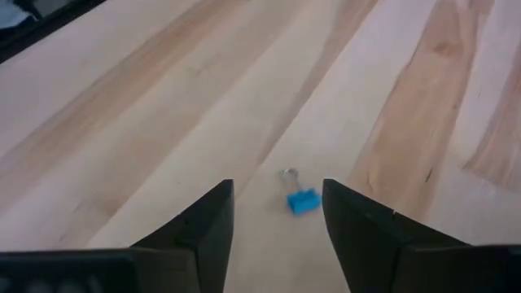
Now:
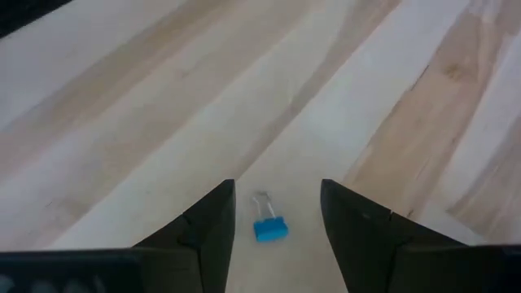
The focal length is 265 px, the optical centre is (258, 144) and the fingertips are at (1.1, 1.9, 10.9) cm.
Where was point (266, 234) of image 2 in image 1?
[301, 205]
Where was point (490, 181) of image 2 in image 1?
[496, 136]
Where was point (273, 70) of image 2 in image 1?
[276, 64]
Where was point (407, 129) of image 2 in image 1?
[411, 101]
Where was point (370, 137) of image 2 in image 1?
[379, 111]
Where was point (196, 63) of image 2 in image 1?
[205, 62]
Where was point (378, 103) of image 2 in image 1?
[379, 82]
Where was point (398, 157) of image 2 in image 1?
[408, 126]
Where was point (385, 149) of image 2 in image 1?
[395, 120]
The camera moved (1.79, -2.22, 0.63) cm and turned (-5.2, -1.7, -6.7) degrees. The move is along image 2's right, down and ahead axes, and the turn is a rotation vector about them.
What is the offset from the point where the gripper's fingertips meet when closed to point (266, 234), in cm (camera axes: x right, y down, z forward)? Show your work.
Same point in image 1: (301, 205)
Lens distortion: small
With the camera's turn undone = (301, 205) rotated by (5.2, 1.7, 6.7) degrees = (302, 185)
Parallax in y = 185 - 234 = -49 px
Pixels from centre = 185 - 144 = 41 px
Depth = (focal length * move down - pixels from centre * move ahead) / parallax = (265 * (-2.22) - 41 * 0.63) / (-49) = (-588.3 - 25.83) / (-49) = -614.13 / (-49) = 12.5 cm
Right of the camera = (x - centre x) * depth / focal length = (266 - 258) * 12.5 / 265 = 0.4 cm
Down from the camera = (y - centre y) * depth / focal length = (234 - 144) * 12.5 / 265 = 4.2 cm
From the fingertips = (right, down, depth) - fingertips = (0.4, 4.2, 12.5) - (1.1, 1.9, 10.9) = (-0.7, 2.3, 1.6) cm
Would closing now pinch that exact spot? no
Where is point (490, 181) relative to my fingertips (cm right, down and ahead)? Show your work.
Same point in image 1: (496, 136)
Lens distortion: small
With the camera's turn undone = (496, 136) rotated by (5.2, 1.7, 6.7) degrees = (512, 141)
Parallax in y = 141 - 181 = -40 px
Pixels from centre = 141 - 144 = -3 px
Depth = (focal length * move down - pixels from centre * move ahead) / parallax = (265 * (-2.22) - (-3) * 0.63) / (-40) = (-588.3 - (-1.89)) / (-40) = -586.41 / (-40) = 14.7 cm
Right of the camera ≈ 13.1 cm
Down from the camera ≈ 2.1 cm
From the fingertips = (right, down, depth) - fingertips = (13.1, 2.1, 14.7) - (1.1, 1.9, 10.9) = (12.0, 0.2, 3.8) cm
Would closing now pinch that exact spot? no
